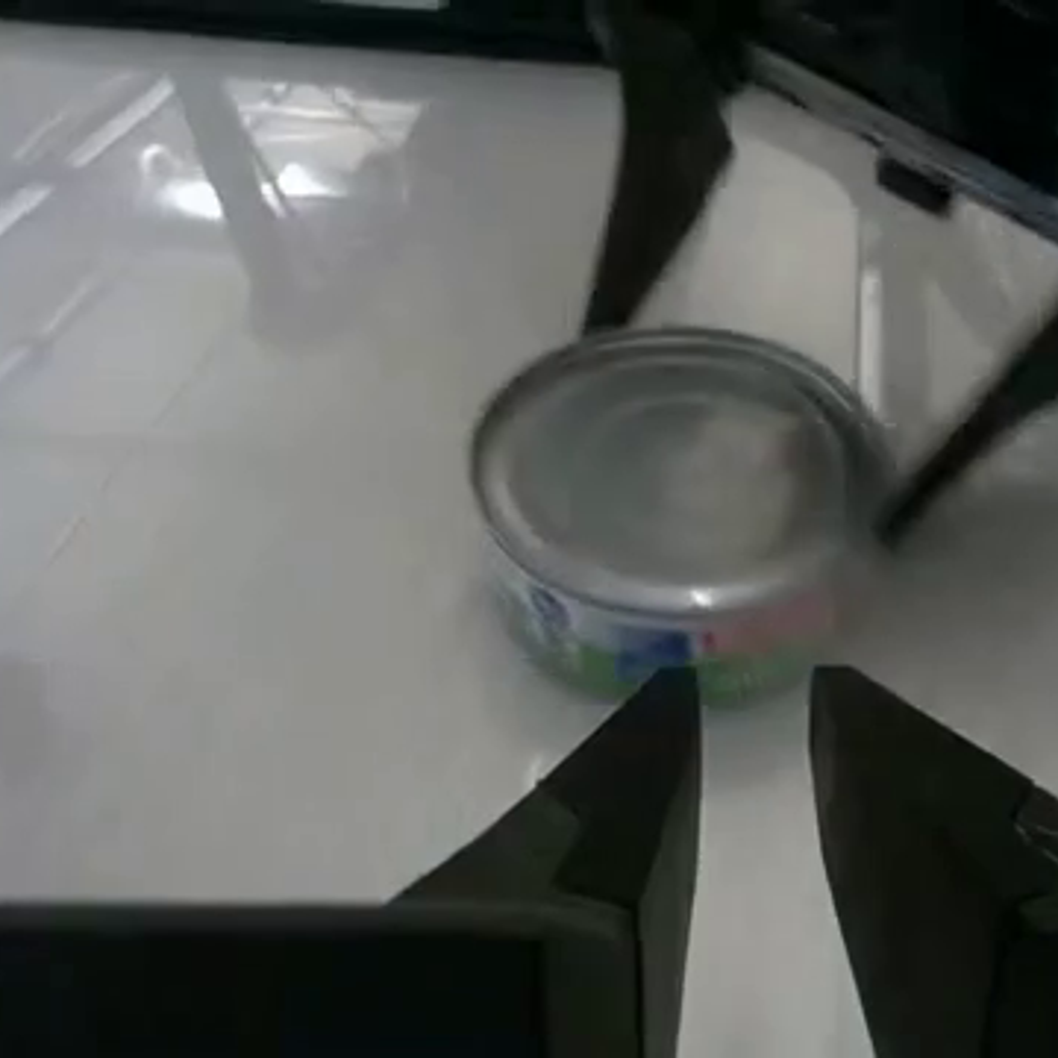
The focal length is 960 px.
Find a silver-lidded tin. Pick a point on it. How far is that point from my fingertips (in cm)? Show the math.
Where the fingertips would meet: pixel (757, 705), depth ~ 11.0 cm
Silver-lidded tin: pixel (677, 451), depth ~ 19.9 cm
Ahead = object depth - fingertip depth = 19.9 - 11.0 = 8.9 cm
Right of the fingertips ~ -0.8 cm
Down from the fingertips ~ -3.7 cm
Distance = sqrt(ahead**2 + right**2 + down**2) = sqrt(8.9**2 + (-0.8)**2 + (-3.7)**2) = 9.7 cm
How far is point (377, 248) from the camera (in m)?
0.305
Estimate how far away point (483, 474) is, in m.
0.189
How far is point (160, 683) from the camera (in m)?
0.192
